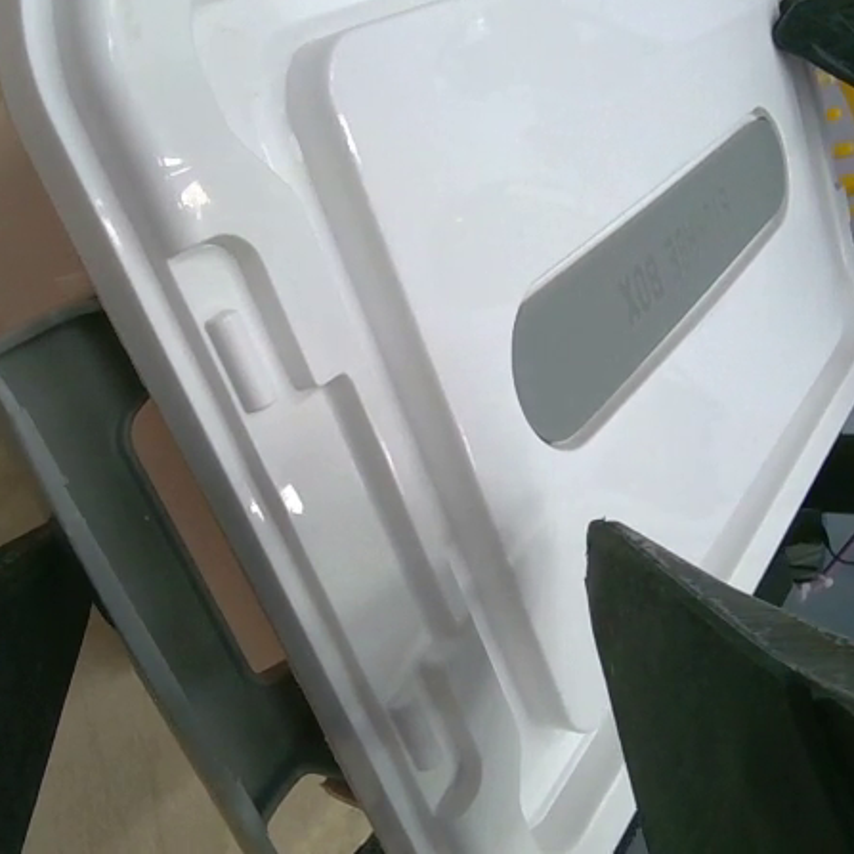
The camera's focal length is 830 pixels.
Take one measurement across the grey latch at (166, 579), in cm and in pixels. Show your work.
Actual size ≈ 8.8 cm
Endpoints: (31, 327), (283, 797)
Apparent size = √((283 - 31)² + (797 - 327)²) = 533 px
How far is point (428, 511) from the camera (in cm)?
14.7
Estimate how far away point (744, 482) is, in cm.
23.5
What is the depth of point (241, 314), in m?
0.118
